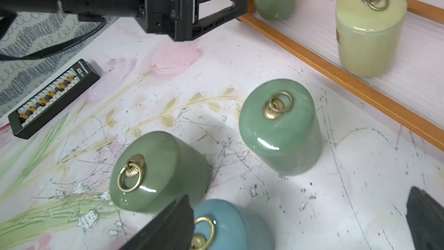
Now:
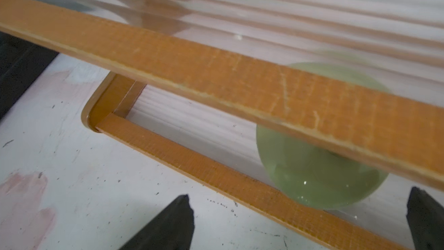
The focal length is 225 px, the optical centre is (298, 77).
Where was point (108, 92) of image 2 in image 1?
out of view
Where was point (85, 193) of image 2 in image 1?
[220, 47]
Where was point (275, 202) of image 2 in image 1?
[327, 66]
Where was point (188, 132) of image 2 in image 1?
[283, 31]
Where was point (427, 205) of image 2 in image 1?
on the gripper
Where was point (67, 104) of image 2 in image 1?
[215, 4]
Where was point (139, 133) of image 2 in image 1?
[258, 21]
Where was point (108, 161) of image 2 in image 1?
[234, 35]
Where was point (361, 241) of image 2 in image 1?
[370, 92]
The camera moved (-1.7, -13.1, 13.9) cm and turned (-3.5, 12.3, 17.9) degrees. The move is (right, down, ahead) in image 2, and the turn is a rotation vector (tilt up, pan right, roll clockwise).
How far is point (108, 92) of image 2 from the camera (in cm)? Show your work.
Same point in image 1: out of view, so can't triangulate
Depth by eye ≈ 24.6 cm
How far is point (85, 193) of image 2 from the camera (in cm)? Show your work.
Same point in image 1: (220, 47)
Lens distortion: small, but non-square pixels can throw off triangulation
Depth by eye ≈ 24.0 cm
